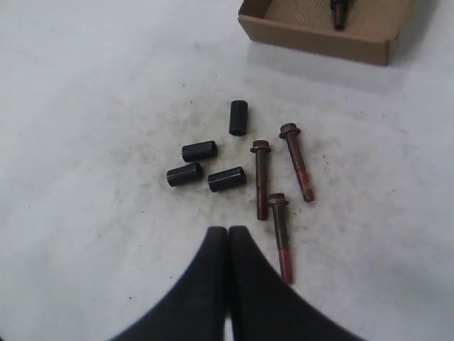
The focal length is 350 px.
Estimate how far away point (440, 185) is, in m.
0.27
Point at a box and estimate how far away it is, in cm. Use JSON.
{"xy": [319, 39], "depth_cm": 32.9}
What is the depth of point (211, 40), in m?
0.41
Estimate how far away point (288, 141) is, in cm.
32.4
